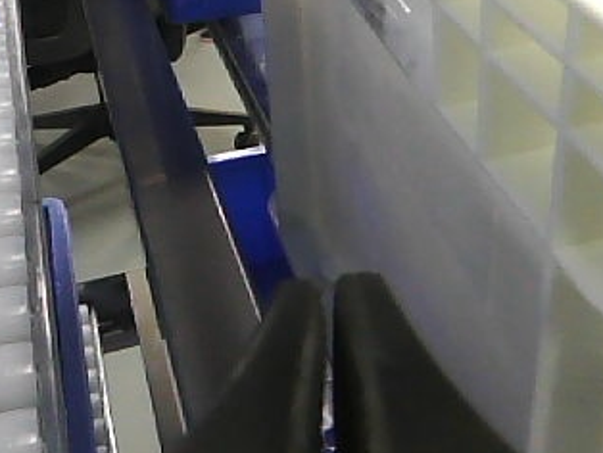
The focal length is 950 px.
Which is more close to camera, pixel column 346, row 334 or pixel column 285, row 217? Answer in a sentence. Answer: Between pixel column 346, row 334 and pixel column 285, row 217, the one closer to the camera is pixel column 346, row 334.
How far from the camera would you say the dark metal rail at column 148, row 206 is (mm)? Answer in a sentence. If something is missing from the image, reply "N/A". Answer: The camera sees the dark metal rail at column 148, row 206 at a depth of 435 mm.
